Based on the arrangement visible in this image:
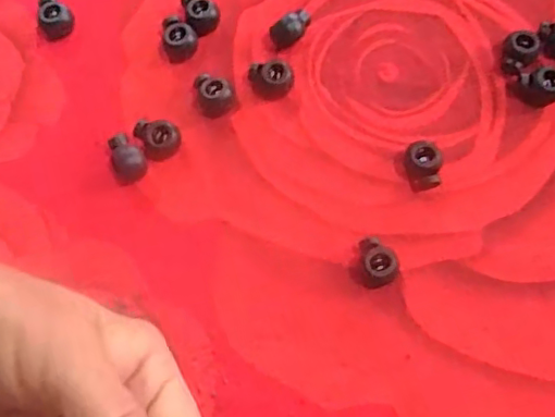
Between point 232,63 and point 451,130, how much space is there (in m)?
0.100

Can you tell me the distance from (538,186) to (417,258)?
58mm

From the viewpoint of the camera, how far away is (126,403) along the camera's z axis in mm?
185

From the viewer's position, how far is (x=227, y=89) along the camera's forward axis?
27.7 cm

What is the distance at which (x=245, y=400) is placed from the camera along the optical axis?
0.807 feet

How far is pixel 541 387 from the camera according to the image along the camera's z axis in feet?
0.769

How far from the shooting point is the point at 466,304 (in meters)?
0.249

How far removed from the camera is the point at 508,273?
25.2cm

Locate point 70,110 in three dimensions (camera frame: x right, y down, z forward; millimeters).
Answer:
(-92, -43, 290)

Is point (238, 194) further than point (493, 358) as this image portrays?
Yes

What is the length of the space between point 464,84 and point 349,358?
128mm

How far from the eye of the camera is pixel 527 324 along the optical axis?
241 mm

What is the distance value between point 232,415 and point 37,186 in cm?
12.6

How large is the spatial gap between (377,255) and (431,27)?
0.112 meters

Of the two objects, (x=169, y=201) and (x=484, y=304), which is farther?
(x=169, y=201)

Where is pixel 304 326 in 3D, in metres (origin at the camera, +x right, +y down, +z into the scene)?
(0.010, 0.046, 0.254)

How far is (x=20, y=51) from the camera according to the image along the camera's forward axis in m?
0.299

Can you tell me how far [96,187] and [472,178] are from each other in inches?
6.23

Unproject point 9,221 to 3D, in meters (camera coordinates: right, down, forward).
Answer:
(-0.112, 0.005, 0.273)

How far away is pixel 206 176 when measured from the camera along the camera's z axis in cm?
27.5
